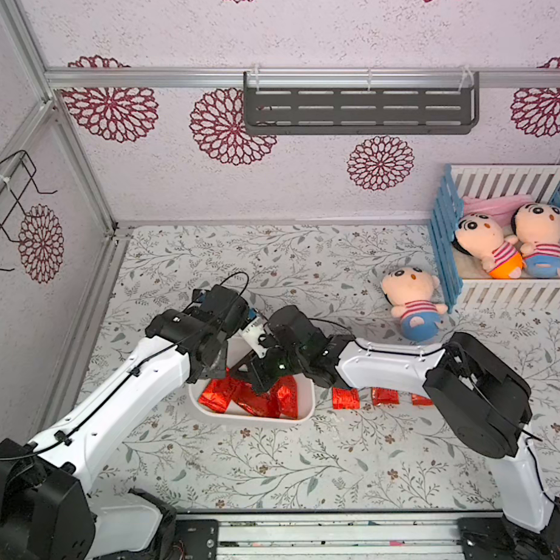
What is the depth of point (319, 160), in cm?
114.5
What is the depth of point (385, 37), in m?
0.91
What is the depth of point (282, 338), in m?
0.74
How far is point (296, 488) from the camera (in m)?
0.82
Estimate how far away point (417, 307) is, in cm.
98.7
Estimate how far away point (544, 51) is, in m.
0.94
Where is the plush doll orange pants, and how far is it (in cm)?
(481, 235), 103.5 cm
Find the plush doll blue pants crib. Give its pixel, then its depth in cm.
(542, 227), 101.7 cm
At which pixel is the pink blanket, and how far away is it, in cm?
(504, 209), 112.2 cm
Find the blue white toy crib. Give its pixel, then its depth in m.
(504, 238), 1.046 m
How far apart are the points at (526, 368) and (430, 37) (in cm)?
71.9
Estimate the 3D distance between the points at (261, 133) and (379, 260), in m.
0.43
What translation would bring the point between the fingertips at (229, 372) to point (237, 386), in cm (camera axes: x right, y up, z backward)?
1.9, -2.4, 1.4
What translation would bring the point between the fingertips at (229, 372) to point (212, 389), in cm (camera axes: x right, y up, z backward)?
-2.7, -2.5, 3.1
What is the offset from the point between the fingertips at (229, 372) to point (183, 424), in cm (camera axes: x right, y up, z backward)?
-9.2, -10.7, -1.3
